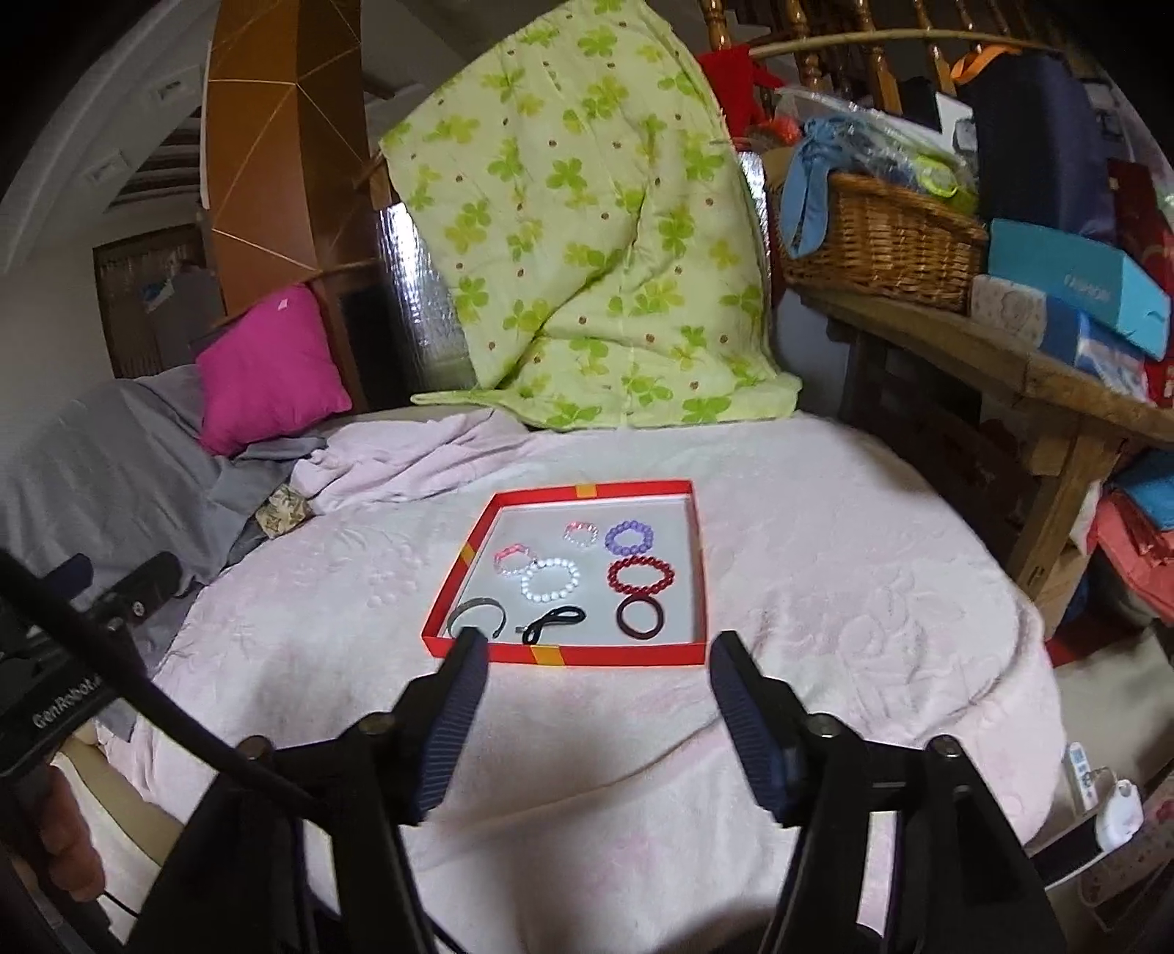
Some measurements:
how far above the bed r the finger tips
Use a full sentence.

The fingertips are 0.223 metres off the bed.

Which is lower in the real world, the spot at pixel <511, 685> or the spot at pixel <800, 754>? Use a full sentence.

Of the spot at pixel <511, 685> and the spot at pixel <800, 754>, the spot at pixel <511, 685> is lower.

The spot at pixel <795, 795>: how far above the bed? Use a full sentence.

The spot at pixel <795, 795> is 0.244 metres above the bed.

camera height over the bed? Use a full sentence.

The lens's height over the bed is 0.324 metres.

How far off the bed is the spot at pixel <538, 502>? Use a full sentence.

Measured up from the bed, the spot at pixel <538, 502> is at 0.017 metres.

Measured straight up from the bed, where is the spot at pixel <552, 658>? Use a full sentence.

Relative to the bed, the height of the spot at pixel <552, 658> is 0.016 metres.

